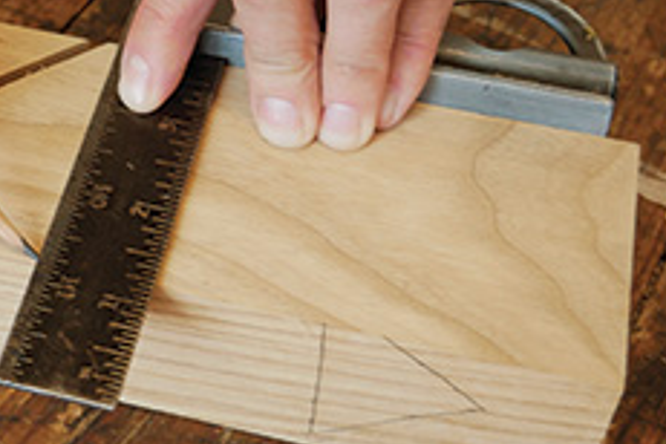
How far is it from the metal ruler @ (128, 171) over to the metal bracket @ (505, 70)?
A: 17 cm B: 9 cm

B

distance from camera to the metal bracket @ (505, 70)?
A: 46 cm B: 24 cm

A

For the log: distance between the spot at pixel (76, 370) and the spot at pixel (119, 217)?
A: 2 cm B: 4 cm

B

Less than 20 cm between the lens and the metal ruler @ (128, 171)?
A: No B: Yes

A

Say the depth of the spot at pixel (162, 298).
A: 44 cm B: 30 cm C: 64 cm

A

The spot at pixel (119, 217) is how far from the camera?
A: 74 cm B: 44 cm

B

